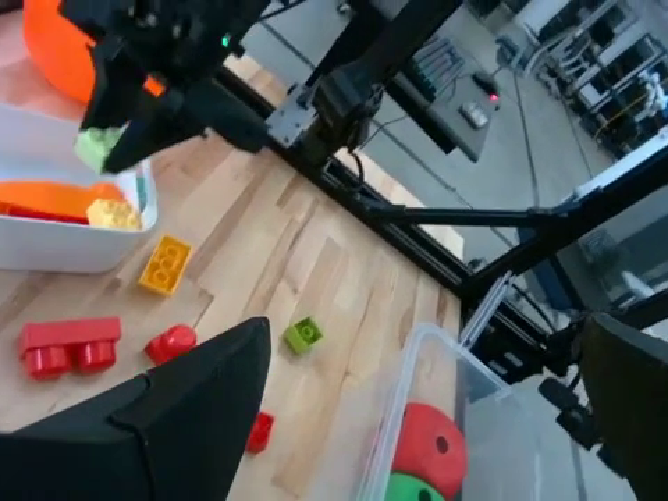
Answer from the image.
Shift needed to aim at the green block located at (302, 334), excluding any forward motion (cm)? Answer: Left 10.1 cm; down 20.1 cm
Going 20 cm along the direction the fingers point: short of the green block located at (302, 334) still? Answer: Yes
